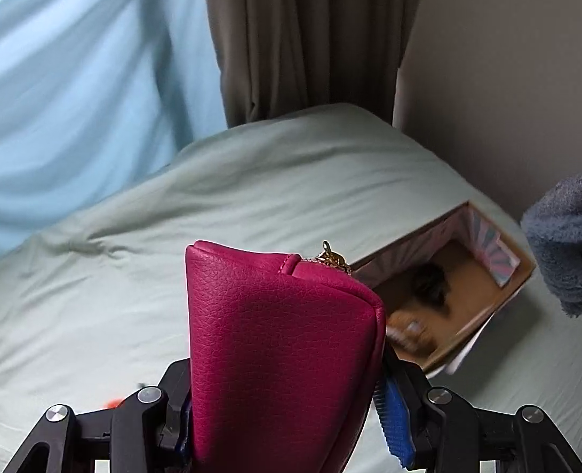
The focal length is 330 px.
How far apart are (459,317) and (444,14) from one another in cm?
72.1

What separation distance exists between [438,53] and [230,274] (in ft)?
2.923

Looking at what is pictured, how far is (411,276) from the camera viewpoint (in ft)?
1.632

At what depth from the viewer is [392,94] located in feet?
2.894

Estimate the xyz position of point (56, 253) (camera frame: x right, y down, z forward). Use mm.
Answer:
(-498, 29, 568)

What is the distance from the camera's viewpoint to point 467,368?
402 millimetres

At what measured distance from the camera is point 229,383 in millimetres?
69

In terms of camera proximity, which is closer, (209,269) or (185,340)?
(209,269)

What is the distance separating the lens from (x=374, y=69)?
0.860 m

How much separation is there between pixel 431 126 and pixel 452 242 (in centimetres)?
46.7

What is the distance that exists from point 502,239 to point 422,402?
45.8 centimetres

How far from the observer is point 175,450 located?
0.201 ft

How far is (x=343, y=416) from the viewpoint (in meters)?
0.074

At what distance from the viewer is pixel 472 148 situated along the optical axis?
2.446 feet

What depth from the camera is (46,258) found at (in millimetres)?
563

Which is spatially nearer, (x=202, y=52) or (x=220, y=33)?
(x=220, y=33)

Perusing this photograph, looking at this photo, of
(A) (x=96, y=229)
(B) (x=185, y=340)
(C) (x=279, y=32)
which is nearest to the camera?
(B) (x=185, y=340)

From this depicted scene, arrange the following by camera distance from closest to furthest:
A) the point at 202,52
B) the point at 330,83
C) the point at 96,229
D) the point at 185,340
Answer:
the point at 185,340, the point at 96,229, the point at 202,52, the point at 330,83

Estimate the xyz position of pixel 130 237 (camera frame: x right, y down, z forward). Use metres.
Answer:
(-0.311, -0.002, 0.584)

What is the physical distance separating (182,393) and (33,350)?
23.20 inches

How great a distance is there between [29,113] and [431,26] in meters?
1.059

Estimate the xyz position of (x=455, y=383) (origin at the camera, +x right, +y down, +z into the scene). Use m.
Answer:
(0.234, 0.205, 0.390)

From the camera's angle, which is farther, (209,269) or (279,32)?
(279,32)
